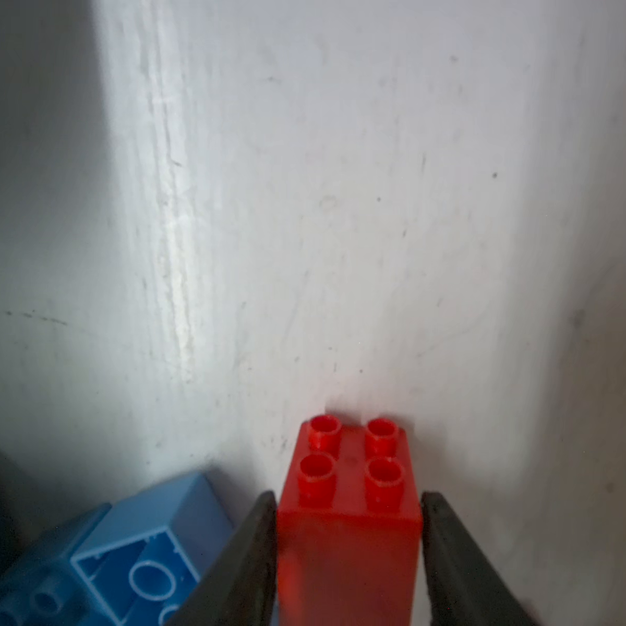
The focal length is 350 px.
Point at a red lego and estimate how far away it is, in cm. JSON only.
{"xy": [347, 512], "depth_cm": 7.6}
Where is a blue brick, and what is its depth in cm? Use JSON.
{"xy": [142, 559], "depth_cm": 9.5}
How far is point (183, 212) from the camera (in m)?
0.092
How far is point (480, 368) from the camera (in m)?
0.099
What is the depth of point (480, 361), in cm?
9.9
